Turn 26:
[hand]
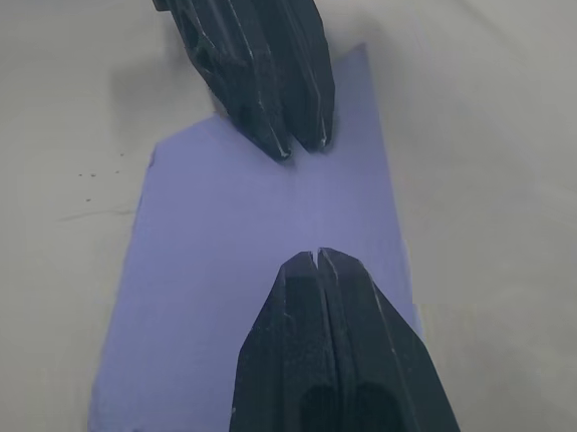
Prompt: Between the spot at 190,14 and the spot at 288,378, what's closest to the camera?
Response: spot at 288,378

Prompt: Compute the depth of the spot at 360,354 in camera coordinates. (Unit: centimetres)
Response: 6.1

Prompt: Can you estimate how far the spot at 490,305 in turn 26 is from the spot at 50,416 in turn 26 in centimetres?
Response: 11.2

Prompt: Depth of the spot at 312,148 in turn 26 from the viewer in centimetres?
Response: 13.2

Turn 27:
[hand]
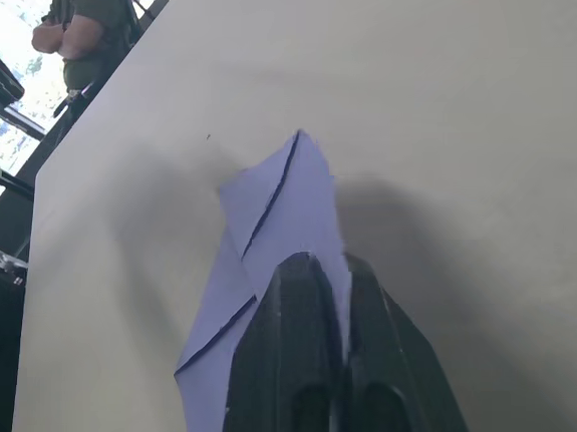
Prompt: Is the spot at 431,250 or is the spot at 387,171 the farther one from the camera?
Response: spot at 387,171

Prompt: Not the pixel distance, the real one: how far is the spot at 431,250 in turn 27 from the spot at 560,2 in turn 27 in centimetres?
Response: 9.8

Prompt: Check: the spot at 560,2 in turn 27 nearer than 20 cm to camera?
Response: Yes

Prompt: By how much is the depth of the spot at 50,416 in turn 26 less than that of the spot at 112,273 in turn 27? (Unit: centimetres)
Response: 15.9

